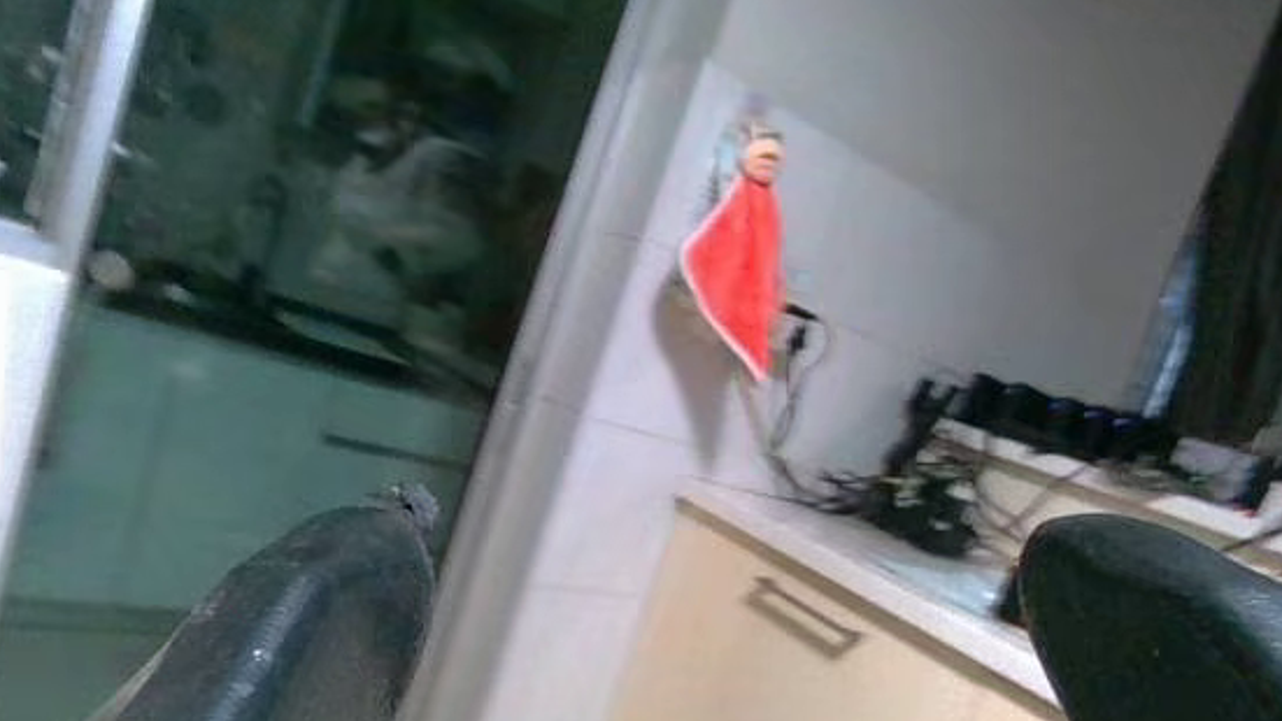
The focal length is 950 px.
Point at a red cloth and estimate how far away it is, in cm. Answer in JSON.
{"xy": [727, 259], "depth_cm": 114.1}
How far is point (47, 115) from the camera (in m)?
0.851
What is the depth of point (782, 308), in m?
1.276
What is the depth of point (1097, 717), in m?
0.086
